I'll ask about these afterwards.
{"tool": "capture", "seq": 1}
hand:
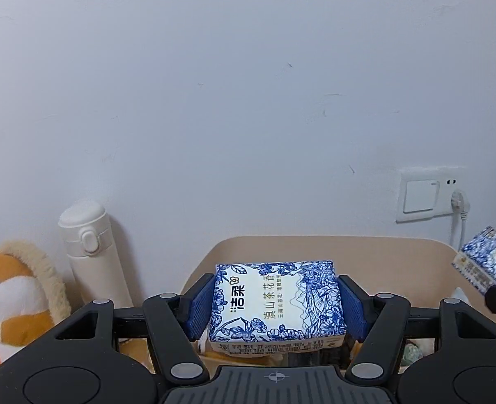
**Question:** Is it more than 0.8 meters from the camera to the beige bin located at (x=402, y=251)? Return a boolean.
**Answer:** False

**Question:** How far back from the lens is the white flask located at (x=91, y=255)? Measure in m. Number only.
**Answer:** 0.311

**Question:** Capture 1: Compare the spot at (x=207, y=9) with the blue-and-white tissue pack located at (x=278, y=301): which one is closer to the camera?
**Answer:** blue-and-white tissue pack located at (x=278, y=301)

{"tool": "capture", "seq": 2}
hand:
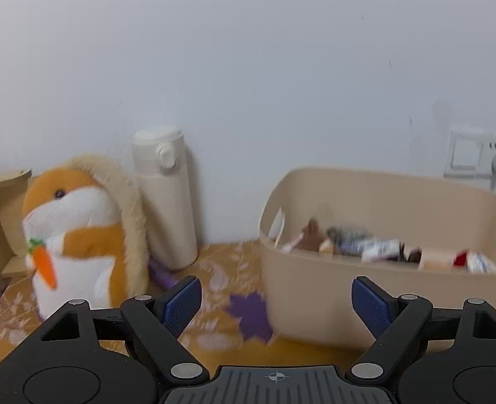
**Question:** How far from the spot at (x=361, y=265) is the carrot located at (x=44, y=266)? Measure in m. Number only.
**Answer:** 0.278

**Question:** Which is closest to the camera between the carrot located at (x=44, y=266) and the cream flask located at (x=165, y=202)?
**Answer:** carrot

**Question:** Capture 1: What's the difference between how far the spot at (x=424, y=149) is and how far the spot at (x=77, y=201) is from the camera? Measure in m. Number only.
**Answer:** 0.072

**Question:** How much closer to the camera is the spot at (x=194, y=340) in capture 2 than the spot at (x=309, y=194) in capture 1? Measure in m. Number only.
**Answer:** 0.127

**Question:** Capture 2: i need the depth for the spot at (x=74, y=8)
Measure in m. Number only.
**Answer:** 0.297

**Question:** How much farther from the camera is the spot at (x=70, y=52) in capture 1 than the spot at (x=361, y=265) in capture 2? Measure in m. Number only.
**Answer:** 0.093

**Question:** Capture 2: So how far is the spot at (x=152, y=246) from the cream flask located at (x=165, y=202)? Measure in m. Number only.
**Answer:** 0.070

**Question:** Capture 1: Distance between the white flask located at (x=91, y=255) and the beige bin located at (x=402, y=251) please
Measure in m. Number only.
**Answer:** 0.369

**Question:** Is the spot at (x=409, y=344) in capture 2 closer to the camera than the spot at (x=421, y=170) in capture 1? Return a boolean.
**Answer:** True

